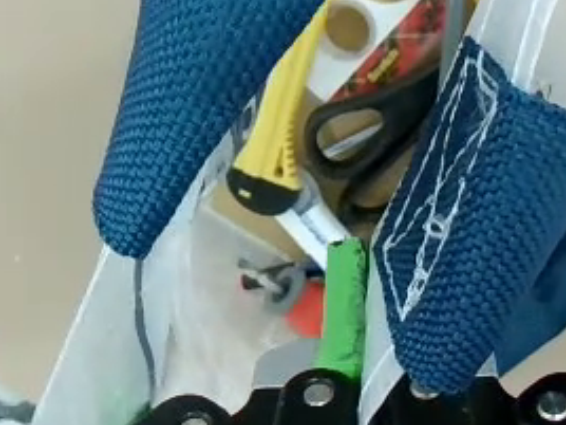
**Question:** Depth of the spot at (34, 22) from the viewer? (in cm) Just the number.
**Answer:** 39.8

**Question:** How far apart are the spot at (467, 144) and the spot at (32, 168) in real space, point to point? (in cm) Just the number.
**Answer:** 37.3

**Question:** How far away does the spot at (3, 282) sit from the point where this was shot? (in cm) Just the number.
**Answer:** 47.3

**Question:** What depth does the camera see the spot at (32, 168) at? (in cm) Just the number.
**Answer:** 43.3

**Question:** In this picture, how far from the camera is the spot at (189, 1)? (in cm) Just the number.
**Answer:** 10.3

**Question:** From where the camera stands, is the spot at (467, 144) or the spot at (24, 206) closer?
**Answer:** spot at (467, 144)

